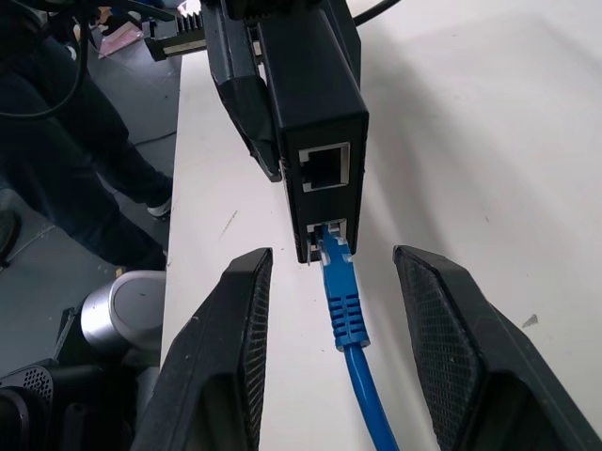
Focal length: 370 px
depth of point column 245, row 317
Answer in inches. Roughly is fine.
~3 inches
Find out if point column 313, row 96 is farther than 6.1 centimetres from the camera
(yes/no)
Yes
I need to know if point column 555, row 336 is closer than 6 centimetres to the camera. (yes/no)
No
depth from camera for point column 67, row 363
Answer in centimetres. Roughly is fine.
~31 centimetres
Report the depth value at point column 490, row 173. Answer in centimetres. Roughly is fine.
~18 centimetres
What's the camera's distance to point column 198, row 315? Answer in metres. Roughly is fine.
~0.07 metres
